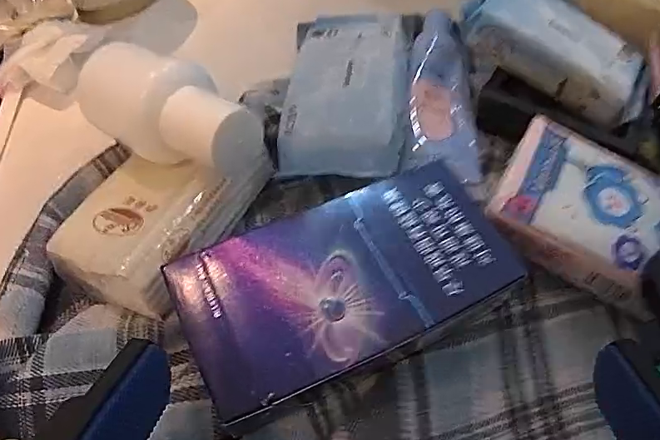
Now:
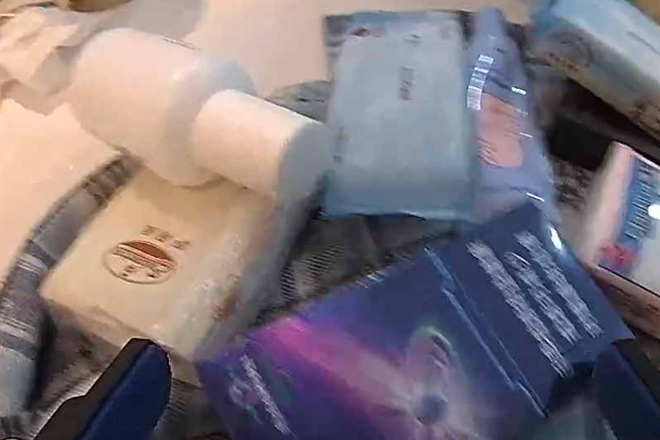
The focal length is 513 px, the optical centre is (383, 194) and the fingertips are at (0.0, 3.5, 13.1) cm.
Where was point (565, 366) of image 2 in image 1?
[458, 288]
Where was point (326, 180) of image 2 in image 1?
[276, 151]
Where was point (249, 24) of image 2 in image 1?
[235, 32]
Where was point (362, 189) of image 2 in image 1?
[306, 156]
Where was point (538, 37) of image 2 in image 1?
[469, 31]
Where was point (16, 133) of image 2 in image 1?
[35, 125]
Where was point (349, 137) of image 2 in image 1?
[298, 117]
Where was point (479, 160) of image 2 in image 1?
[409, 133]
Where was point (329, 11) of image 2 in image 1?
[304, 18]
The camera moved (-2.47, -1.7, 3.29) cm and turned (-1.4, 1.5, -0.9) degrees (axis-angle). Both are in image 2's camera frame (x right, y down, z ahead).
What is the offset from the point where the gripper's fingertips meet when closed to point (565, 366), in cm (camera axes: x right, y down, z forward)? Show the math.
Match in image 1: (458, 288)
Lens distortion: too large to triangulate
Estimated depth ≈ 11.0 cm
Right of the camera ≈ 4.3 cm
Down from the camera ≈ 4.0 cm
From the fingertips = (right, down, depth) − fingertips = (4.3, 4.0, 11.0) − (0.0, 3.5, 13.1) = (4.3, 0.5, -2.1) cm
Would closing now pinch that exact spot? maybe
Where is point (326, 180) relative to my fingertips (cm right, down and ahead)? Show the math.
Match in image 1: (276, 151)
Lens distortion: small
Without the rotation = (276, 151) rotated by (1.4, -1.5, 0.9) degrees = (262, 136)
Disparity in x = 262 − 326 = -64 px
Pixels from centre = 262 − 383 = -121 px
Depth = (focal length × move right − pixels from centre × move ahead) / disparity = (513 × (-2.47) − (-121) × 3.29) / (-64) = (-1267.11 − (-398.09)) / (-64) = -869.02 / (-64) = 13.6 cm
Right of the camera = (x − centre x) × depth / focal length = (326 − 383) × 13.6 / 513 = -1.5 cm
Down from the camera = (y − centre y) × depth / focal length = (180 − 194) × 13.6 / 513 = -0.4 cm
From the fingertips = (right, down, depth) − fingertips = (-1.5, -0.4, 13.6) − (0.0, 3.5, 13.1) = (-1.5, -3.9, 0.5) cm
Would closing now pinch that exact spot? no
